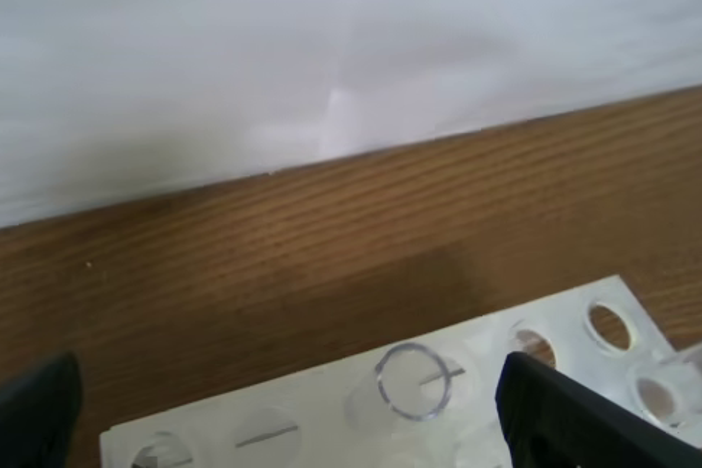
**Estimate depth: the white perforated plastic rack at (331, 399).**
14.1cm

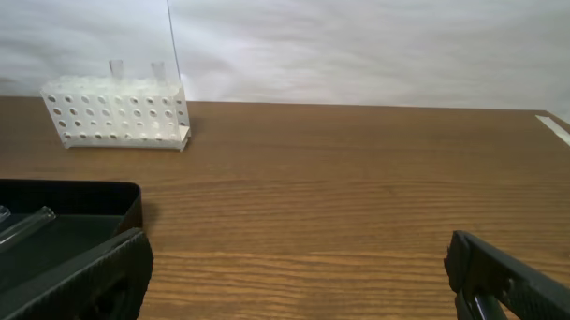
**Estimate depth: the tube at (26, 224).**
31.5cm

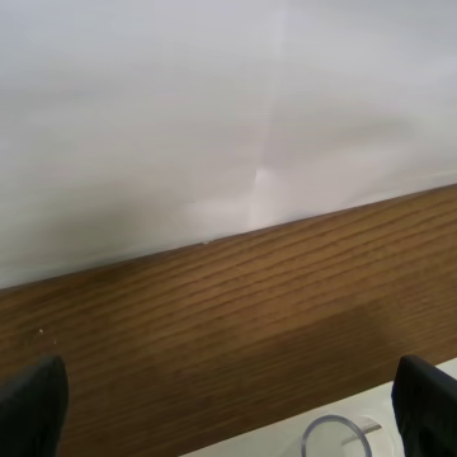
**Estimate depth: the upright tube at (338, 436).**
21.7cm

